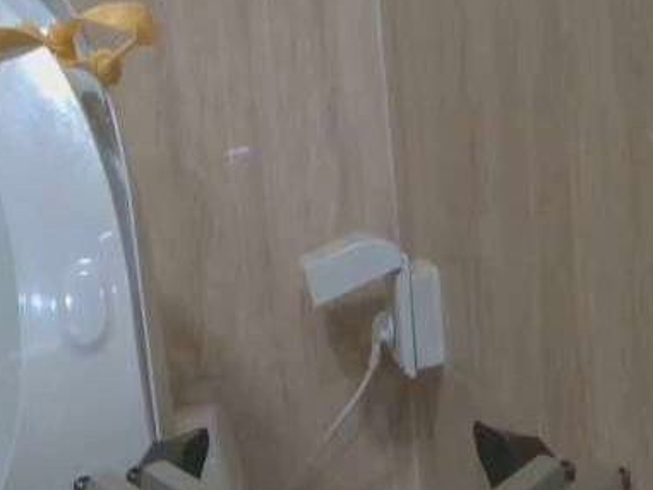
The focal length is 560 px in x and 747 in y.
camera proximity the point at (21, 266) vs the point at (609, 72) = the point at (609, 72)
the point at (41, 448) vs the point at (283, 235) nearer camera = the point at (41, 448)
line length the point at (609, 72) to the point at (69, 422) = 38.2cm
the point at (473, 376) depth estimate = 55.9cm
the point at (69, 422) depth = 37.3cm
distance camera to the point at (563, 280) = 39.1cm
